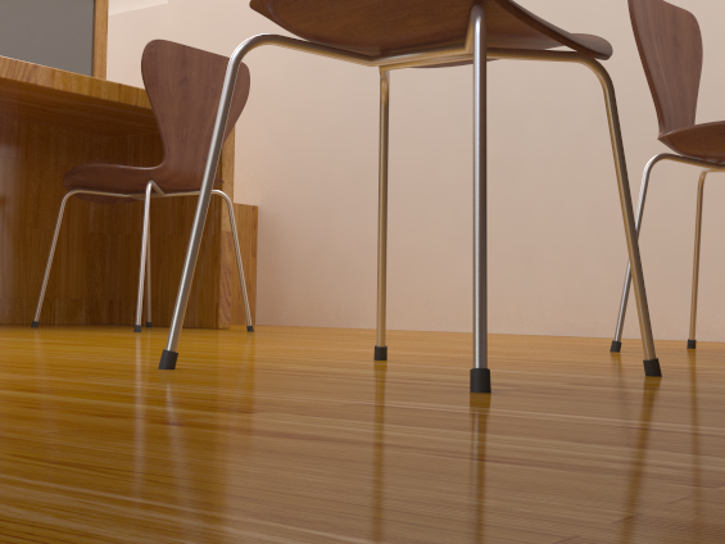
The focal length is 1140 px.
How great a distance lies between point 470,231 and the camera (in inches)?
139

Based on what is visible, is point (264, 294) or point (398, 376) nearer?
point (398, 376)

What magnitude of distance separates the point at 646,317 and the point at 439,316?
227 cm

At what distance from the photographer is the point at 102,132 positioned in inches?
128

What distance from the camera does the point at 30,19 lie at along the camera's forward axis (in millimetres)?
3132

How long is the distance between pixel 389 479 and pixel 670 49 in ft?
6.53

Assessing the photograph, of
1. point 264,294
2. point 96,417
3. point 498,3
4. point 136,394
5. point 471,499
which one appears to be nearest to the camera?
point 471,499

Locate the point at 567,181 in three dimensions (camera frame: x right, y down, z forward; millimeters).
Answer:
(588, -261, 3353)

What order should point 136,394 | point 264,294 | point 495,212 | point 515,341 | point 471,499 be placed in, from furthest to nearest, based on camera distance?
point 264,294
point 495,212
point 515,341
point 136,394
point 471,499

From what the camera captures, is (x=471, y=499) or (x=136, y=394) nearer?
(x=471, y=499)

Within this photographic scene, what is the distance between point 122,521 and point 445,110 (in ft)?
10.8

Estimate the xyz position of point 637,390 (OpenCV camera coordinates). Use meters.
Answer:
(0.24, 0.11, 1.05)

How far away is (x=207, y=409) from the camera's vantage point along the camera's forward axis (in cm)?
73

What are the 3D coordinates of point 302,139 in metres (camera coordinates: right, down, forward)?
(-0.21, -0.45, 3.89)

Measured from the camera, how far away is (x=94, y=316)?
328 cm

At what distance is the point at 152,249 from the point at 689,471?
2.80 meters

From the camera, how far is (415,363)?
1.44 m

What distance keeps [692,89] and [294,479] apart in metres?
2.05

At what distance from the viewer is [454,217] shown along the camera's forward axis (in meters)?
3.55

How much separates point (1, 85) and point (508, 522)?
2374 mm

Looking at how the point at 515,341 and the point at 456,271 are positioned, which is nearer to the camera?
the point at 515,341

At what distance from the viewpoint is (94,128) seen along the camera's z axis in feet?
10.4

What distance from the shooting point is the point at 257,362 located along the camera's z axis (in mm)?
1360
